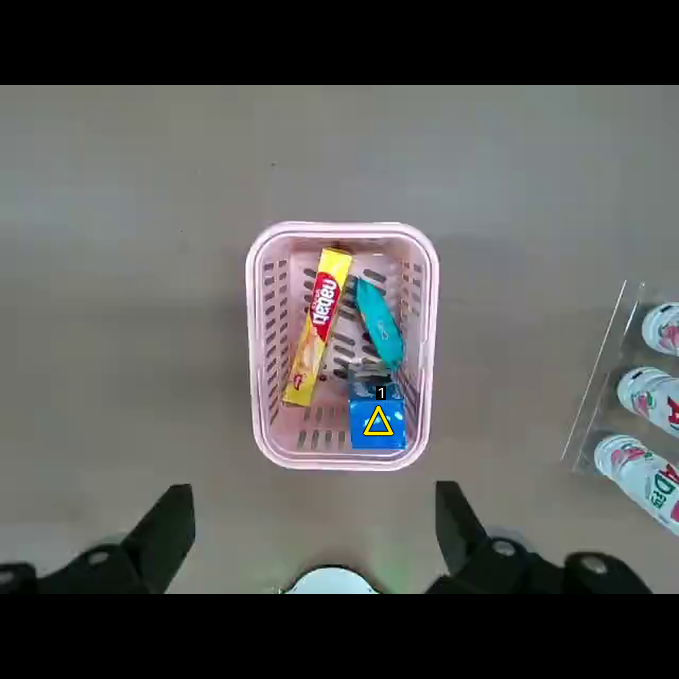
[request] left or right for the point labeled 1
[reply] right
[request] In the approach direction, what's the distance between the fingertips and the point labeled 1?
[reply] 0.273 m or so.
